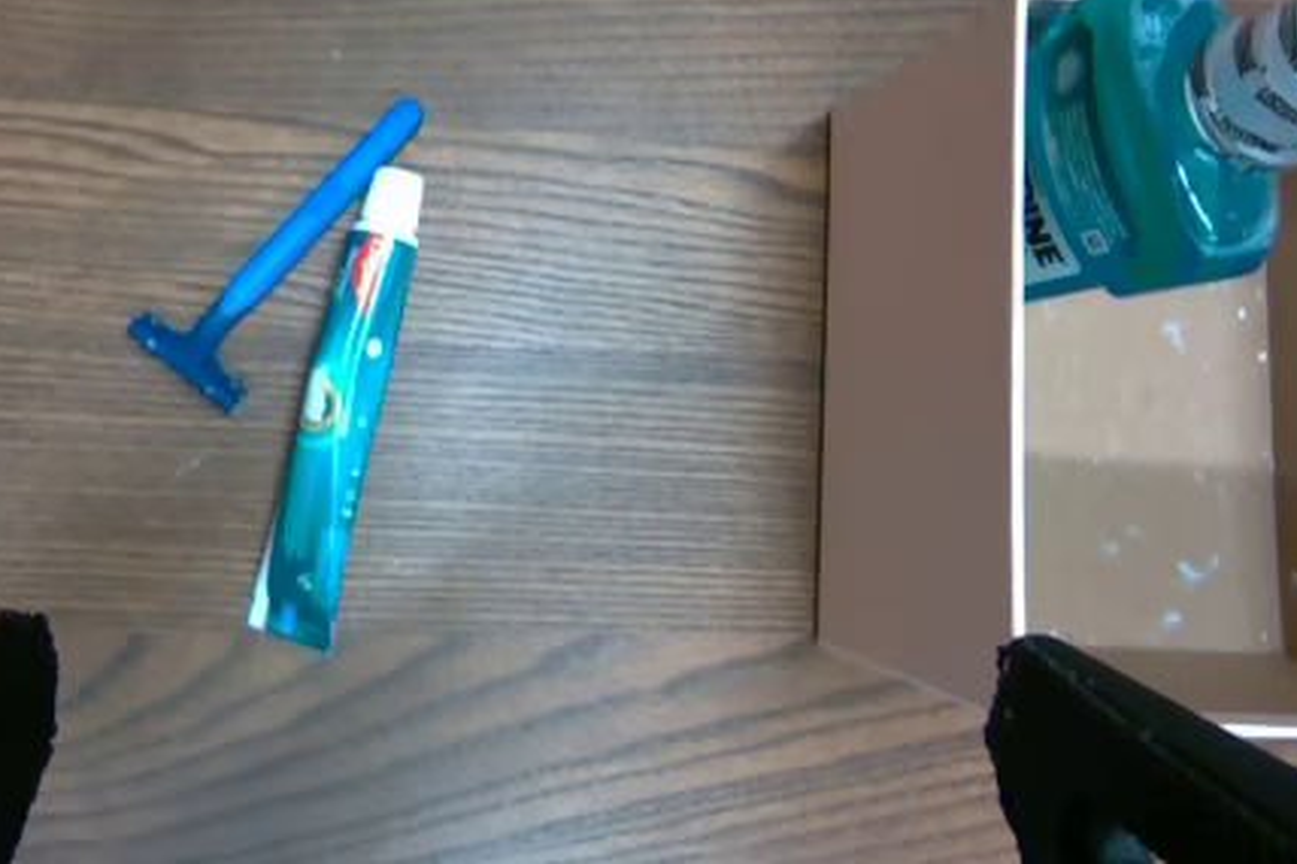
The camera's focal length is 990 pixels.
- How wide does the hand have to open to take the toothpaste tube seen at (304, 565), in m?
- 0.023 meters
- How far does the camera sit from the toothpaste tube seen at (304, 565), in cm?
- 28.4 centimeters
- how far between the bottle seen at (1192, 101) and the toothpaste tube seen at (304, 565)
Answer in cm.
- 24.9 centimeters
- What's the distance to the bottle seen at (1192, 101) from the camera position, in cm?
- 21.0 centimeters
